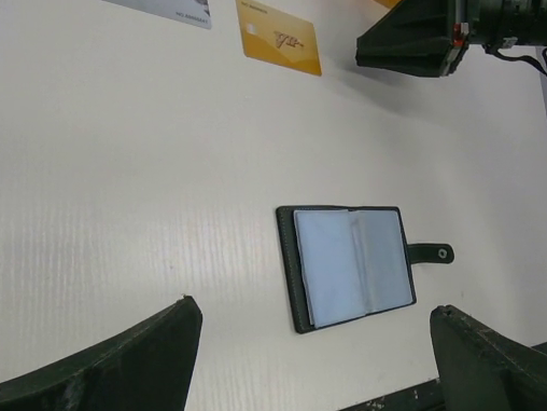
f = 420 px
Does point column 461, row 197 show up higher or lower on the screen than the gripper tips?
Higher.
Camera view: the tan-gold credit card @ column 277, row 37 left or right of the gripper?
Left.
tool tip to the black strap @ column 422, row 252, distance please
0.316 m.
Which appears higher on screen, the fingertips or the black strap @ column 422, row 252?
The black strap @ column 422, row 252.
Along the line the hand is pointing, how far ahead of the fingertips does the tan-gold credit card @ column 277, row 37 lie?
0.306 m.
